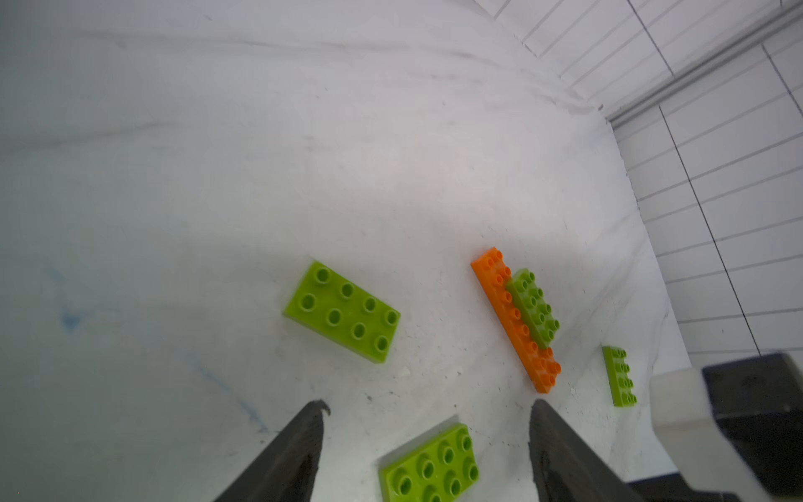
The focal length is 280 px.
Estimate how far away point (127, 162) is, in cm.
12.9
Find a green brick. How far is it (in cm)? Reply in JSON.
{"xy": [615, 356], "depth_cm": 34.1}
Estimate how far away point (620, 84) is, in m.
0.640
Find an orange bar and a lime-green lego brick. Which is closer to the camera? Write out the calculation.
Orange bar: at (489, 267), depth ≈ 24.4 cm
Lime-green lego brick: at (330, 306), depth ≈ 15.6 cm
Compare the depths: 15.6 < 24.4
Closer: lime-green lego brick
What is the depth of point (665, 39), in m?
0.555
